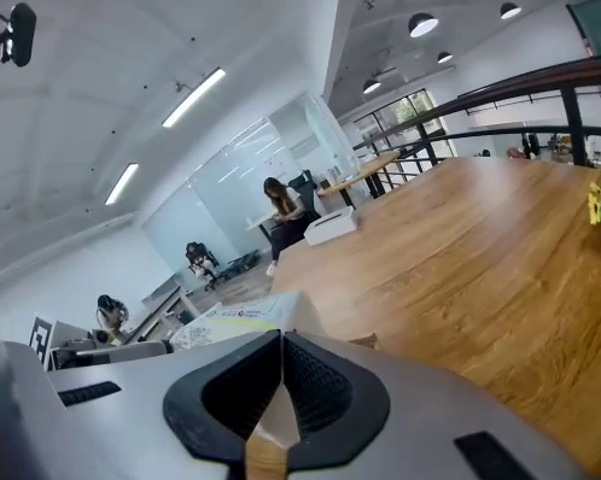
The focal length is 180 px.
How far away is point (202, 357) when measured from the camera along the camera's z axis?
0.068 m

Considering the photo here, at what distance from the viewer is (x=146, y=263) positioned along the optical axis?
3.596 meters

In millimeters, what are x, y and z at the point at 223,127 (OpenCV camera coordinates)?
(-1425, -2175, 2964)

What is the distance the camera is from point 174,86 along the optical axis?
201.9 centimetres

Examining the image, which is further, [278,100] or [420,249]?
[278,100]

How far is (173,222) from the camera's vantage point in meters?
3.654

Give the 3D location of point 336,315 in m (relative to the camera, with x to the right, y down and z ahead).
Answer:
(0.074, 0.154, 0.357)

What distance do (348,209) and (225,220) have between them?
134.40 inches

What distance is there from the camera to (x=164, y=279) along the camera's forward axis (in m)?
3.874

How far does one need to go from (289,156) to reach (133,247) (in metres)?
4.260

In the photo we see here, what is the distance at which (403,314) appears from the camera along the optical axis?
0.899 feet

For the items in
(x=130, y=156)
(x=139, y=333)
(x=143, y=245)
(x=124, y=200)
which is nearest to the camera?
(x=139, y=333)

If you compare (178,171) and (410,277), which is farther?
(178,171)

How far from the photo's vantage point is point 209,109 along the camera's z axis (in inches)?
107.49

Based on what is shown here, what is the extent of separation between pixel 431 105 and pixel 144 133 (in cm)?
814.8

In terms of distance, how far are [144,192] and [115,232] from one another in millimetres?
1232

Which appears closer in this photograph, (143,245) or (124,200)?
(124,200)

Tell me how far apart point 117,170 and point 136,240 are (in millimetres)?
1816

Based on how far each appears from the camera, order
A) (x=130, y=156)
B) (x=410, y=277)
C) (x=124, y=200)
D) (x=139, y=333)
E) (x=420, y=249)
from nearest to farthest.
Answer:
1. (x=410, y=277)
2. (x=420, y=249)
3. (x=139, y=333)
4. (x=130, y=156)
5. (x=124, y=200)

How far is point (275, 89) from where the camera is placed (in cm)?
273.8

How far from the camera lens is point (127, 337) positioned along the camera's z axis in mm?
1094

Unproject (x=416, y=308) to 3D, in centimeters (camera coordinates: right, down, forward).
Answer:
(19.4, 11.1, 26.8)

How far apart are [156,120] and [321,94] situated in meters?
3.017
